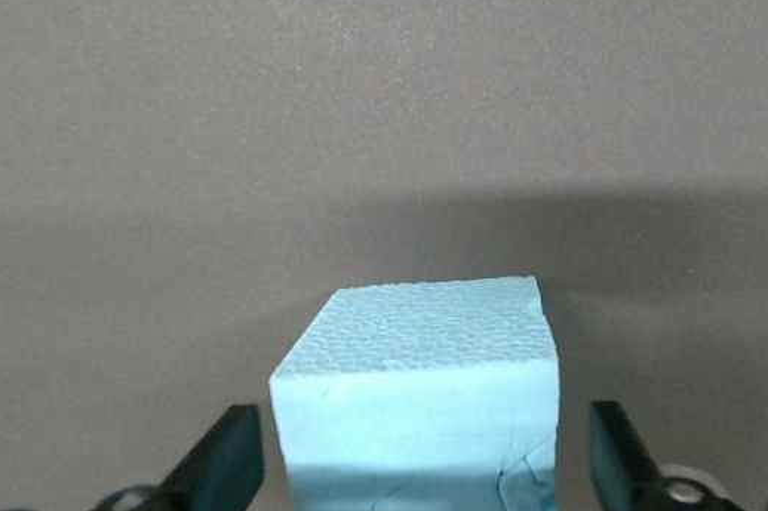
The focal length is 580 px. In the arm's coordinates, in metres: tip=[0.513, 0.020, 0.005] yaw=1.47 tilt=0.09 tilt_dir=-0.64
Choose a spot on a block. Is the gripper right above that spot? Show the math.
Block: at (414, 397)
Where the gripper would land: (428, 441)
Error right in the picture ≈ 0.004 m
Error up in the picture ≈ 0.039 m
Picture right, in the arm's axes = (cos(yaw), sin(yaw)) = (cos(1.47), sin(1.47)) = (0.101, 0.995)
Picture up, in the arm's axes = (-sin(yaw), cos(yaw)) = (-0.995, 0.101)
Move = error right · picture right + error up · picture up = 0.004 · (0.101, 0.995) + 0.039 · (-0.995, 0.101) = (-0.038, 0.008) m
New position = tip + move = (0.513, 0.020) + (-0.038, 0.008) = (0.475, 0.028) m
Length of the move = √((-0.038)² + 0.008²) = 0.039 m
Lined up (within 0.02 m)? 0.039 ≥ 0.02, so no
